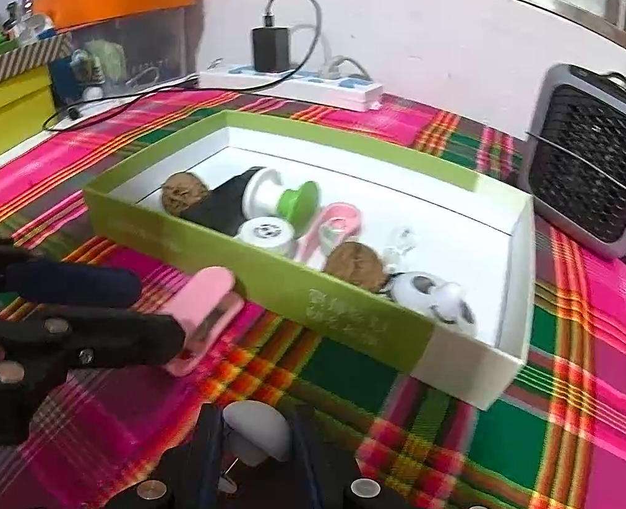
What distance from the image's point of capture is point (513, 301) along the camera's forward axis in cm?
17.3

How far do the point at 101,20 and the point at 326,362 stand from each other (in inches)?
22.13

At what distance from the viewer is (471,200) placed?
24.4cm

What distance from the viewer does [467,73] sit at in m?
0.454

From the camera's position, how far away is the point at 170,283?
18.4cm

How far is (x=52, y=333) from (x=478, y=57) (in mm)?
547

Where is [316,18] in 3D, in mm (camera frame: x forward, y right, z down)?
(506, 20, -367)

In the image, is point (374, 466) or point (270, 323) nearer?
point (374, 466)

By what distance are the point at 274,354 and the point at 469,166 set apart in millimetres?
284

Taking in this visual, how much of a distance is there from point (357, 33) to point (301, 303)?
492 millimetres

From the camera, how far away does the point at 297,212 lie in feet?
0.666

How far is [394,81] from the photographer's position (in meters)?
0.509

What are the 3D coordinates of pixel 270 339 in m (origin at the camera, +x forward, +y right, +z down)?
(0.161, -0.018, 0.037)

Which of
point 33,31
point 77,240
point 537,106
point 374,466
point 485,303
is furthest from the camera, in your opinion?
point 33,31

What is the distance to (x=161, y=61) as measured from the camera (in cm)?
55.3

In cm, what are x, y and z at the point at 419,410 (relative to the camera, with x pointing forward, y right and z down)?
(13.8, 4.4, 6.0)

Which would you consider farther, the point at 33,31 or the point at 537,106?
the point at 33,31

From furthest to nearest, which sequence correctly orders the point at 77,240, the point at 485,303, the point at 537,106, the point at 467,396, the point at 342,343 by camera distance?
the point at 537,106, the point at 77,240, the point at 485,303, the point at 342,343, the point at 467,396

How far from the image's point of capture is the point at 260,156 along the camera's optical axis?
30.2cm

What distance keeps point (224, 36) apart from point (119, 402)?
2.116 feet

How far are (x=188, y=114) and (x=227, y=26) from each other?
28.8 cm

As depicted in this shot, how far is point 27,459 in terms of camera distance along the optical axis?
10.1 centimetres

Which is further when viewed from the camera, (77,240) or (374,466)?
(77,240)
